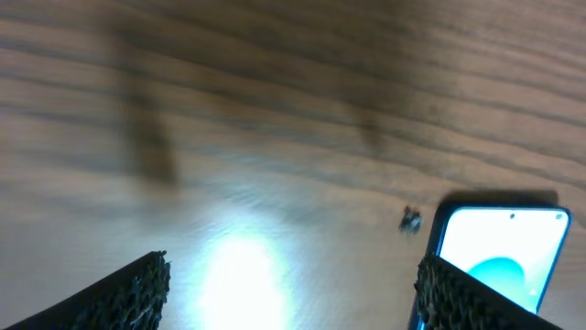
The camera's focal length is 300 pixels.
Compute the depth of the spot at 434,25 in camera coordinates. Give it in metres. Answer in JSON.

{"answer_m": 0.121}

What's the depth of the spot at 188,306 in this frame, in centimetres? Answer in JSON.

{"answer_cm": 13.4}

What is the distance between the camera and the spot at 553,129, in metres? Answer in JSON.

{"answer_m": 0.148}

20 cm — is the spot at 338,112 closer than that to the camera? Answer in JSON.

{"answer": true}

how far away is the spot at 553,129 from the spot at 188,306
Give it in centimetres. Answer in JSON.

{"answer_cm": 19.7}

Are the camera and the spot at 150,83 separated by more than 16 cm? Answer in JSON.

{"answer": false}

